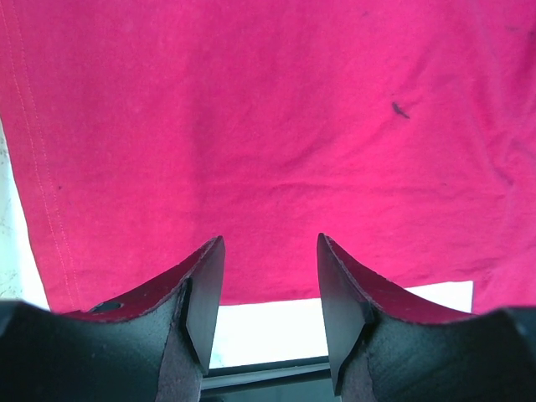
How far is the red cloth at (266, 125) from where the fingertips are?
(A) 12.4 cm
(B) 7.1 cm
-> (A) 12.4 cm
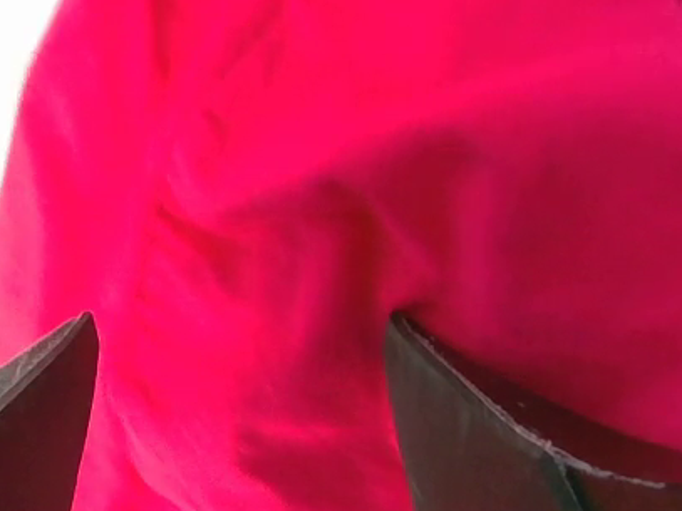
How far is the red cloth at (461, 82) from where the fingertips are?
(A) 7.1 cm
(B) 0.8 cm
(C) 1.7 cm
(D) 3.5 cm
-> (A) 7.1 cm
